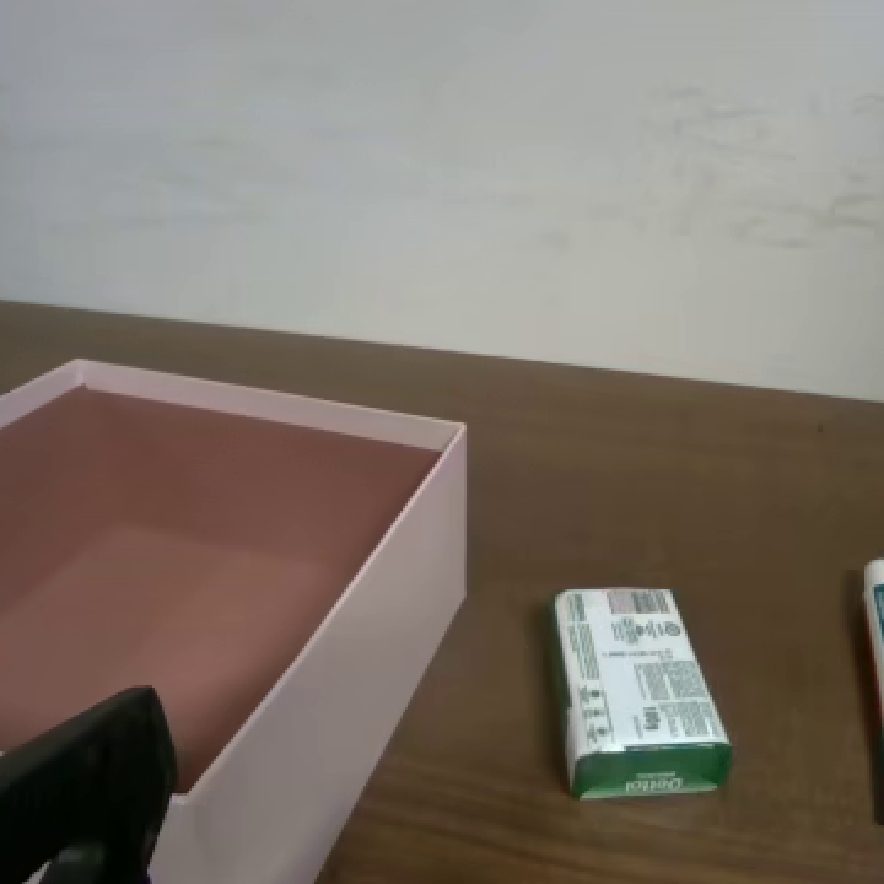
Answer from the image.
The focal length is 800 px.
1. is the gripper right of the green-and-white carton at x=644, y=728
No.
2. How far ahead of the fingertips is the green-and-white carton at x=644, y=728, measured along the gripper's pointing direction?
About 142mm along the axis.
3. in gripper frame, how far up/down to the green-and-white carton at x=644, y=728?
You'd move 138mm down.
